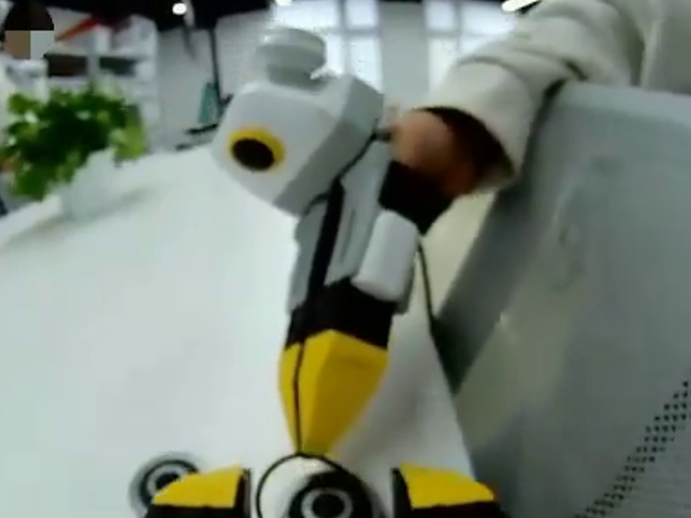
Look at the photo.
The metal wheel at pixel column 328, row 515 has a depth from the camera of 12.0 centimetres.
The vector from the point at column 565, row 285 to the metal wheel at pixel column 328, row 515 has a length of 16.2 centimetres.
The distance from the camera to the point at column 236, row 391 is 21.3 centimetres.
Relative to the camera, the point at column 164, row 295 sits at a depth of 32.7 centimetres.
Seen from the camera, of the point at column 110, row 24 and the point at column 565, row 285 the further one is the point at column 110, row 24.
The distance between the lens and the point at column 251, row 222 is 51.1 centimetres.
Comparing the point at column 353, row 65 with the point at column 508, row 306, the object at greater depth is the point at column 353, row 65.
